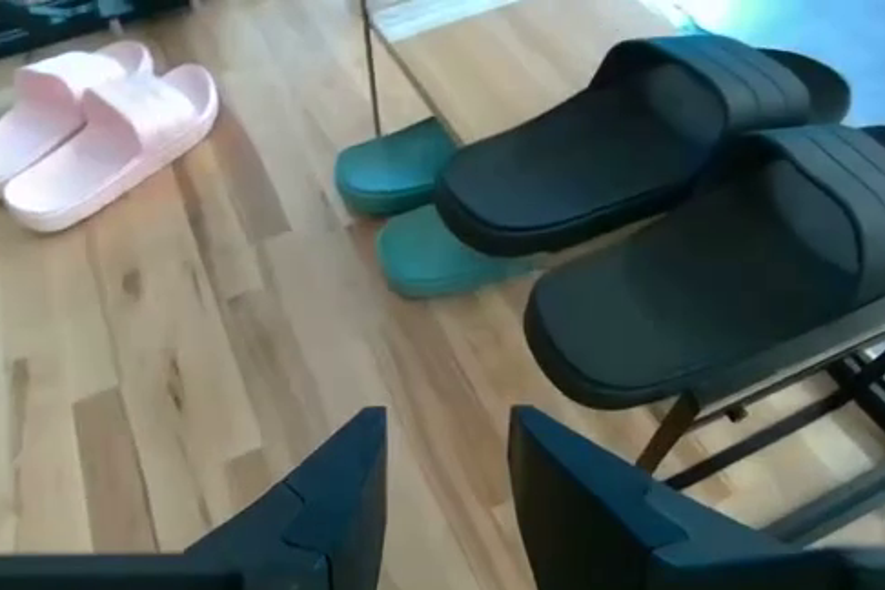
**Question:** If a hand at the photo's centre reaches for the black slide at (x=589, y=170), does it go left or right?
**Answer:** right

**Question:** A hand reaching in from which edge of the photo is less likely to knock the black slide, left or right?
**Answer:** left

